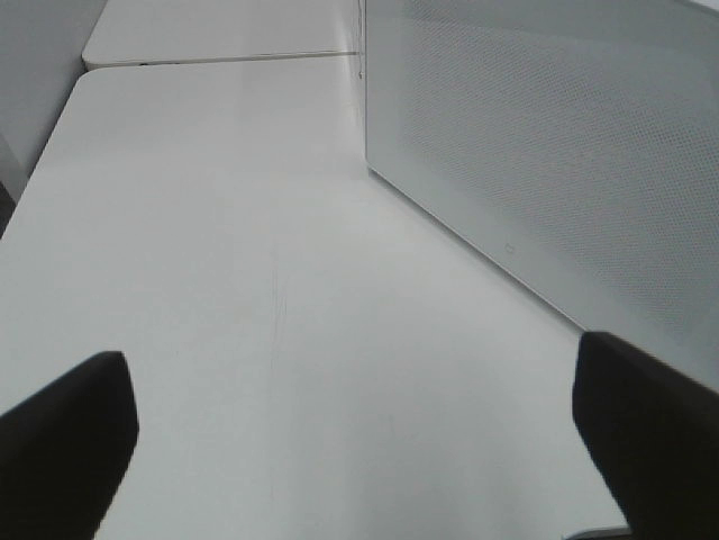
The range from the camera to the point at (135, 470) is 37.2 cm.
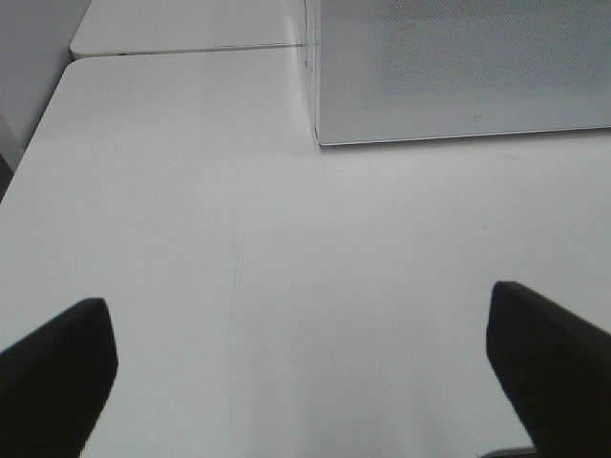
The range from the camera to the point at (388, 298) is 42.4 cm.
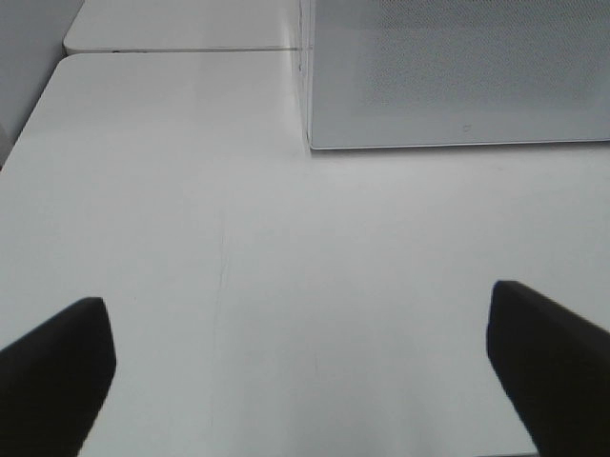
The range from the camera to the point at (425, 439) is 34.9 cm.
